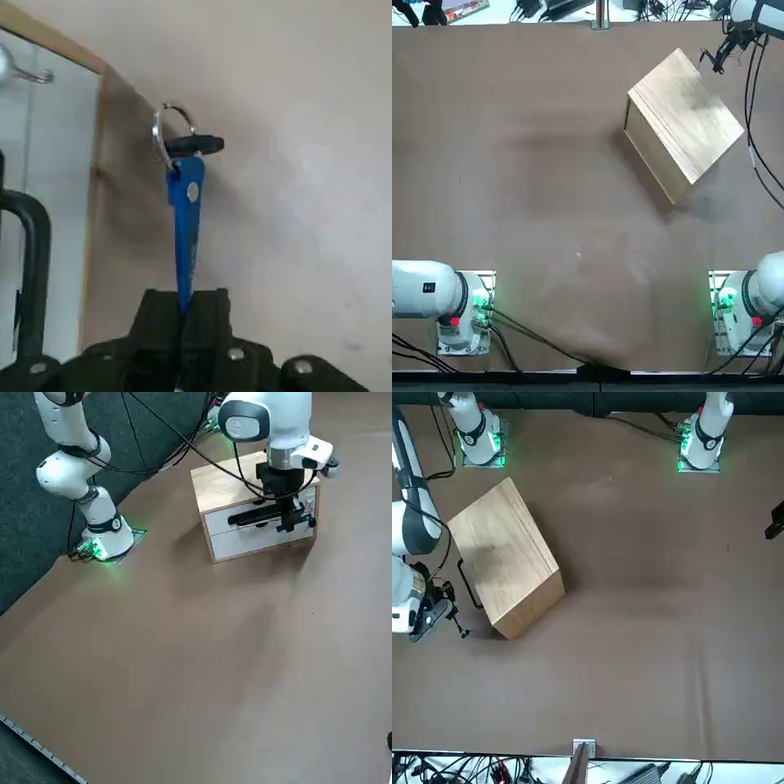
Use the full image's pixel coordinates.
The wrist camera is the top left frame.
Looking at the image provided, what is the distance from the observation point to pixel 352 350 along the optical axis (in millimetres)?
335

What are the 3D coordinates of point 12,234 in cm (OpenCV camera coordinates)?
(-9.4, 1.9, 20.7)

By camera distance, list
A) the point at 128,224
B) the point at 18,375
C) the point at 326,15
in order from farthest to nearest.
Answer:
1. the point at 128,224
2. the point at 326,15
3. the point at 18,375

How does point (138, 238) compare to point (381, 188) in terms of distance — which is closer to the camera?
point (381, 188)

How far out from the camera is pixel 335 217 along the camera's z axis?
1.059 ft

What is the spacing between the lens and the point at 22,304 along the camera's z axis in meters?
0.187

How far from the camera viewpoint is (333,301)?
0.331 m

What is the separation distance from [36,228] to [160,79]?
0.187 meters

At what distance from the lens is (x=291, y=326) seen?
0.339 meters

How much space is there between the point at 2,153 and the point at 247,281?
0.722 ft

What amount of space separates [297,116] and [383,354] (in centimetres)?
21.5

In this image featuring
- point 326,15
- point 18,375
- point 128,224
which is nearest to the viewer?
point 18,375

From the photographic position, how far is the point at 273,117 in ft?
1.046

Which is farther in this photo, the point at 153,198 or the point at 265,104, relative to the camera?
the point at 153,198

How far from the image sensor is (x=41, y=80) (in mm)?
220

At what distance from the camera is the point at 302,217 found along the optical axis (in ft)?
1.070

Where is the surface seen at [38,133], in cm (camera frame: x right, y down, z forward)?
(-9.3, -3.7, 23.5)

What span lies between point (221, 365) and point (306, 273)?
25.0 cm

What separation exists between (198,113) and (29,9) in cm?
16.6

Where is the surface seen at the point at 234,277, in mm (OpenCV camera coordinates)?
(33, 70, 339)

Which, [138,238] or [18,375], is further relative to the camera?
[138,238]

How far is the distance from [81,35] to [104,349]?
0.952 feet

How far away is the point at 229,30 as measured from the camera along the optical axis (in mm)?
314
